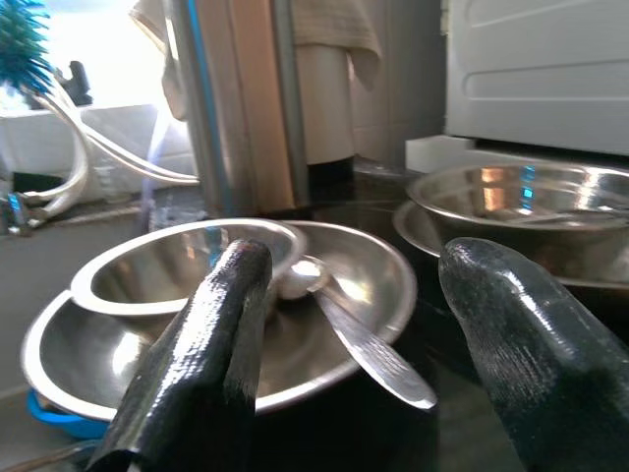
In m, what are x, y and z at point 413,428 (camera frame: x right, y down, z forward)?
(0.039, 0.076, 0.147)

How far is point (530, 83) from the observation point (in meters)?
0.415

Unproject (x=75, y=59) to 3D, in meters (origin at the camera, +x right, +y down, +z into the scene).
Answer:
(-0.319, -0.229, 0.520)

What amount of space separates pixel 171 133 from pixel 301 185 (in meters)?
0.245

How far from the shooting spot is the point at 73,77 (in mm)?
521

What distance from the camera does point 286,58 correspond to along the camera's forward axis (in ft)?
1.130

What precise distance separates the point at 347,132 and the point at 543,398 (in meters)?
0.491

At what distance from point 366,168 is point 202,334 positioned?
1.704 feet

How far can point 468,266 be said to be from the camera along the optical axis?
0.086 meters

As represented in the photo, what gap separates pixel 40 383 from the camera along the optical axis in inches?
5.12

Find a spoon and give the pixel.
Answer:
[359,344]

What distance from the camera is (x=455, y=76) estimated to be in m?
0.508

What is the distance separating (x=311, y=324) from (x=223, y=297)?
14.3 centimetres

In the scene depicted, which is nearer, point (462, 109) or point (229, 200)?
point (229, 200)

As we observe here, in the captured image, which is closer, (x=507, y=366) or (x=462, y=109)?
(x=507, y=366)

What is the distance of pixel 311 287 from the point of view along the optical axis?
0.709 ft

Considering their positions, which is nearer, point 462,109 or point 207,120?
point 207,120

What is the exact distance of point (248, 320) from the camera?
0.239 ft
